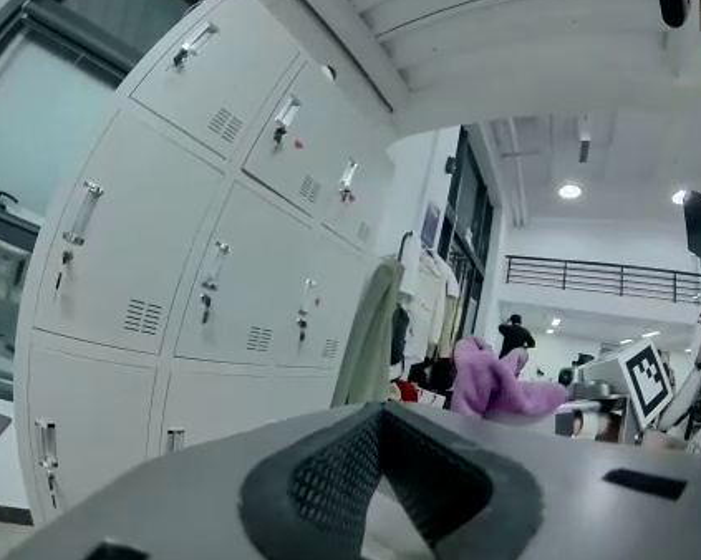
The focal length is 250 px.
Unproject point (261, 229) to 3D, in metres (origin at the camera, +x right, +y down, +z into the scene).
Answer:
(-0.234, -0.131, 0.637)

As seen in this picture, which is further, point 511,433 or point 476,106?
point 476,106

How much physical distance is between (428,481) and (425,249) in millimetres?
1873

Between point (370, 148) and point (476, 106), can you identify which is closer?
point (370, 148)

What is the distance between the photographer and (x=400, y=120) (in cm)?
174.6

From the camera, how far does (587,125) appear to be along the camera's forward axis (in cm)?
263.7

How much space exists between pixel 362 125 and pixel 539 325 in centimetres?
684.0

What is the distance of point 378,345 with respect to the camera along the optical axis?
137.7cm

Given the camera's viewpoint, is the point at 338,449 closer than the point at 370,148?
Yes

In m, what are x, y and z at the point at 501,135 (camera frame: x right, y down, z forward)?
(2.705, -2.708, 3.724)

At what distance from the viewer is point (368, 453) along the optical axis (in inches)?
3.54

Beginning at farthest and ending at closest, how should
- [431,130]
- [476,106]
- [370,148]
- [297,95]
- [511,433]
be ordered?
1. [431,130]
2. [476,106]
3. [370,148]
4. [297,95]
5. [511,433]

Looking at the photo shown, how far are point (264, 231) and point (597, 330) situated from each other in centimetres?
737.0

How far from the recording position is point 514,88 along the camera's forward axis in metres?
1.153

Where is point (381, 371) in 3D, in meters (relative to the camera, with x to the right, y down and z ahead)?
(0.173, 0.525, 1.365)

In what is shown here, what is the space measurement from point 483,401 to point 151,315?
0.591m

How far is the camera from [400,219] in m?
1.971

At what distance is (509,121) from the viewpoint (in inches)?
132.57

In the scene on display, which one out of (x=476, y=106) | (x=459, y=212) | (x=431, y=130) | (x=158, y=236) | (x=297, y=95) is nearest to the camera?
(x=158, y=236)

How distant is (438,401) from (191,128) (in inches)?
95.19

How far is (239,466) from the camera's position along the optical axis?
0.060 meters

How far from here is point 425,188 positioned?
2.236 meters

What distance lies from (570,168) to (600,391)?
582.5 centimetres
